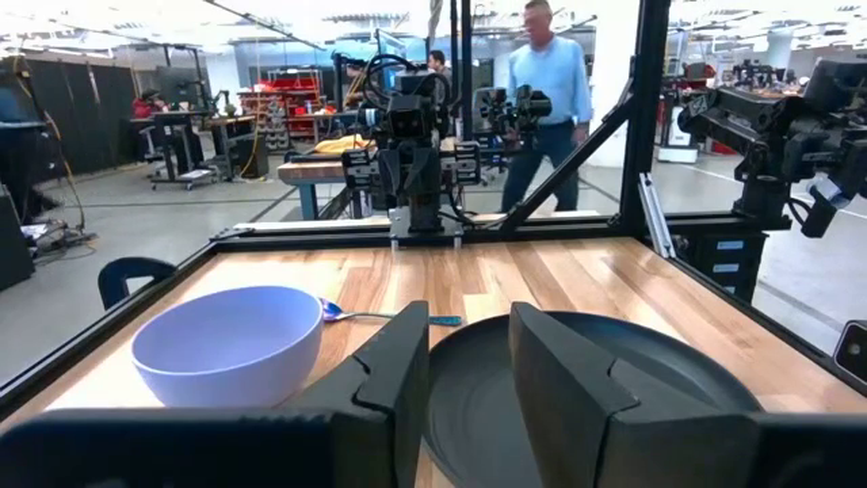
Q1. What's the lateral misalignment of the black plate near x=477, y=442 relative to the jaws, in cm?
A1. right 2.0

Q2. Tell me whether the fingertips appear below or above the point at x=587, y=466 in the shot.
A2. above

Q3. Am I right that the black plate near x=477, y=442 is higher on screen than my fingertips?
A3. no

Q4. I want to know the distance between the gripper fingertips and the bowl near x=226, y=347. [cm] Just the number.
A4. 37.8

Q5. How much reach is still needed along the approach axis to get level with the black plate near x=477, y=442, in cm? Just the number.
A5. 16.5

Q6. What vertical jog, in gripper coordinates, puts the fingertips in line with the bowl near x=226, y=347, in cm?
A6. down 17.6

